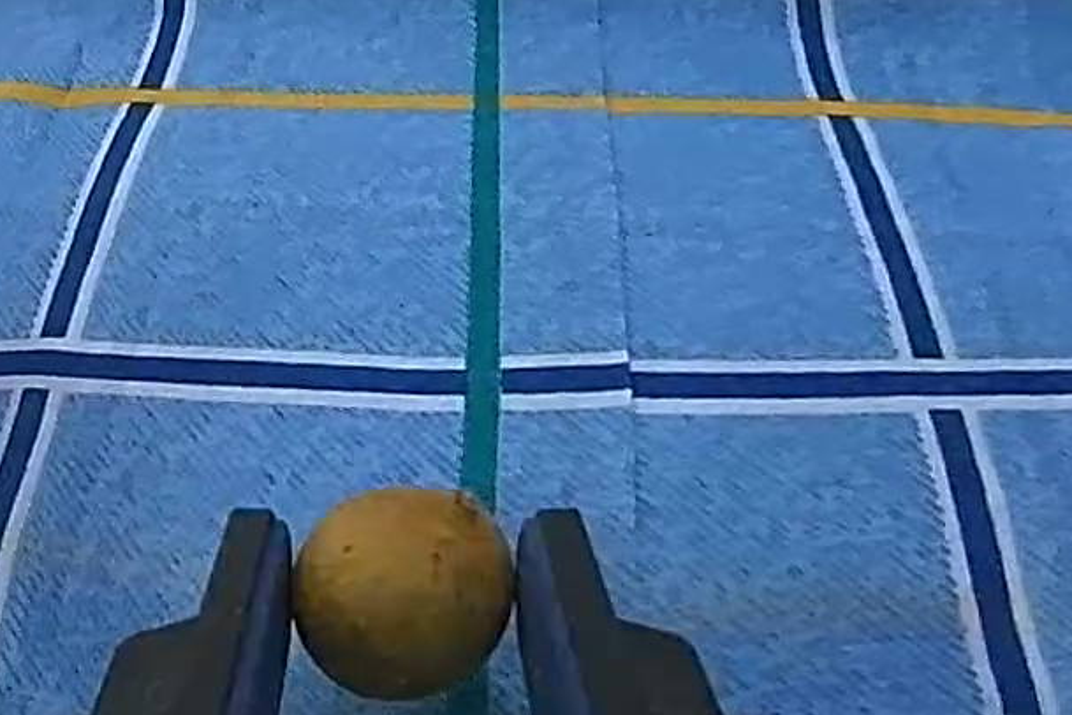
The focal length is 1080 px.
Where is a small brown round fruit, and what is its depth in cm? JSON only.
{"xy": [405, 582], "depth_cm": 11.2}
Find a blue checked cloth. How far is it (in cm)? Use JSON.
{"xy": [905, 400], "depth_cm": 16.0}
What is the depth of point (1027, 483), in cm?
14.4
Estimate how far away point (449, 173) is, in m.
0.214
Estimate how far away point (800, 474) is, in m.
0.153
